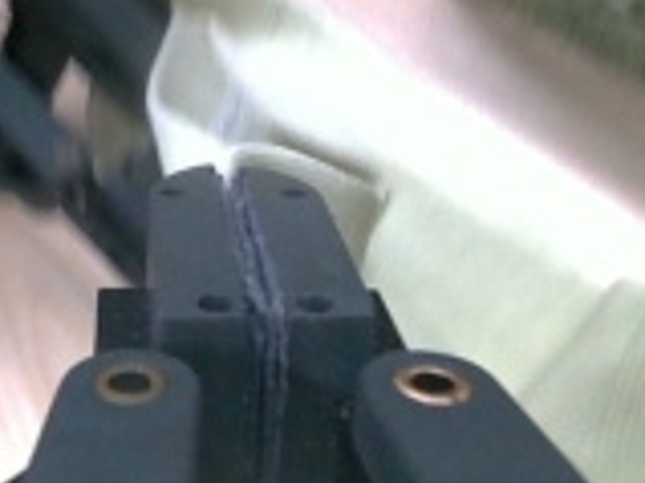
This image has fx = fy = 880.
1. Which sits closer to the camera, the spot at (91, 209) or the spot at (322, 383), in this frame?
The spot at (322, 383).
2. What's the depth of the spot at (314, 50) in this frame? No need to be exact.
8 in.
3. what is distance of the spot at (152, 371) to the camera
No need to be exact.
3 in.
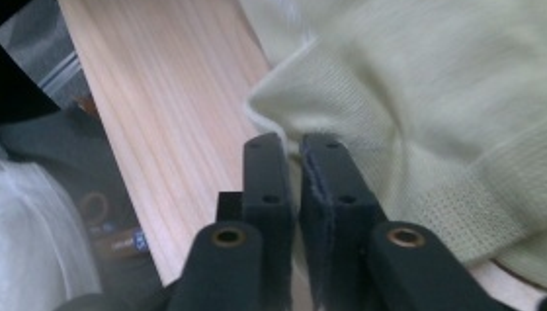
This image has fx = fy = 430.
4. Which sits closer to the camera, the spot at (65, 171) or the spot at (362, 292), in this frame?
The spot at (362, 292).
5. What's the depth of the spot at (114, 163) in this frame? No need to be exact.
10 in.
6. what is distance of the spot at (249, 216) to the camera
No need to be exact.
3 in.
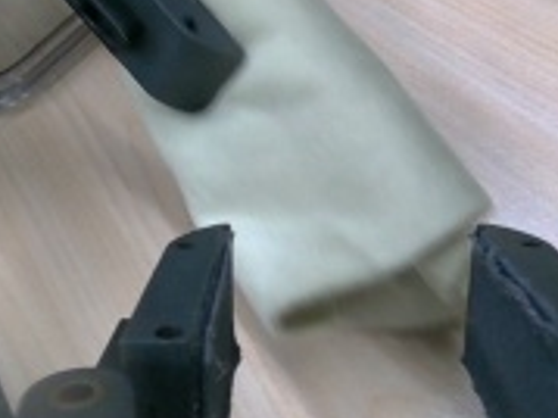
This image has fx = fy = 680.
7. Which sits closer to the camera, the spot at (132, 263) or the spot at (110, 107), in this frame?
The spot at (132, 263).
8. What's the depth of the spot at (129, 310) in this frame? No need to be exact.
7 in.
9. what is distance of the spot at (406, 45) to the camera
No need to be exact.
7 in.
